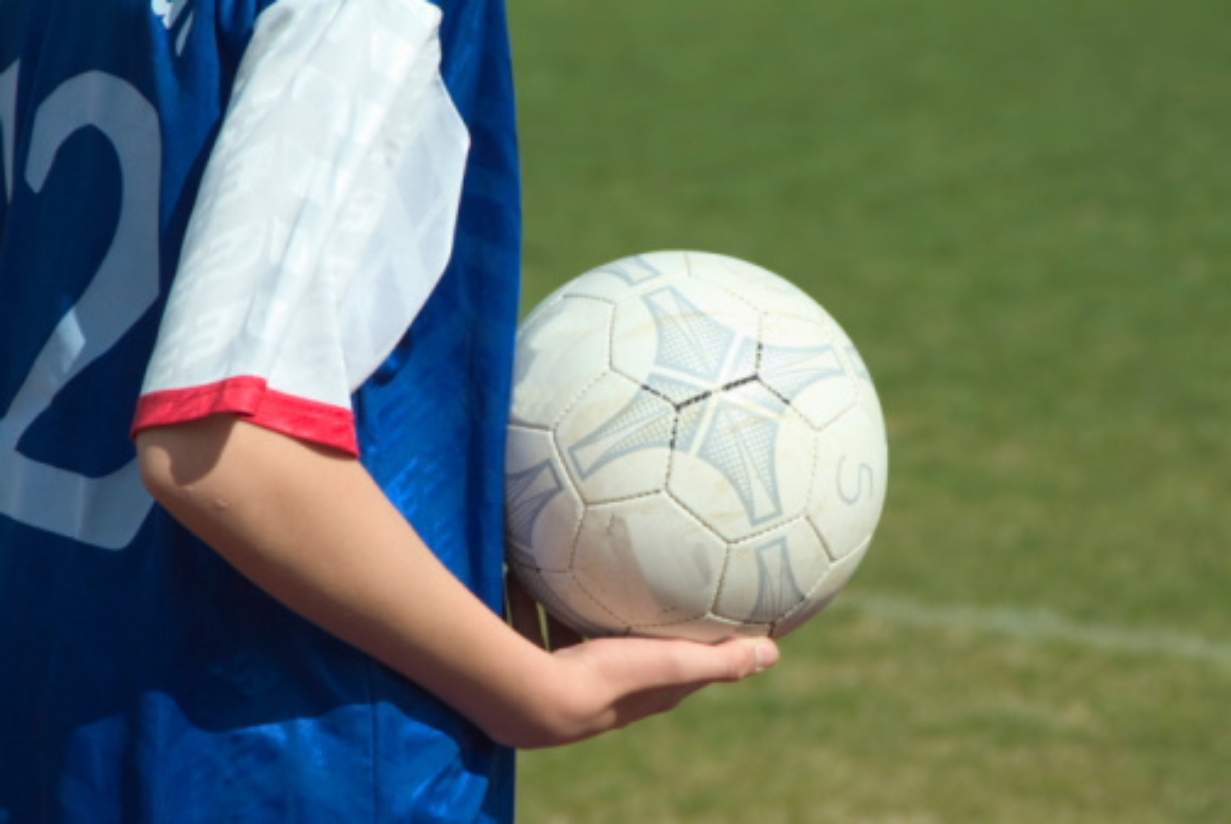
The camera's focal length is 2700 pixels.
### Find the depth of the red sleeve cuff.
[1] 7.28 m [2] 4.14 m [3] 2.35 m [4] 1.33 m
[4] 1.33 m

### Does the soccer ball at pixel (686,452) fit in 0.11 m of space side to side?
[1] Yes [2] No
[2] No

### Camera distance of the soccer ball at pixel (686,452)?
[1] 0.36 m [2] 1.57 m [3] 0.75 m
[2] 1.57 m

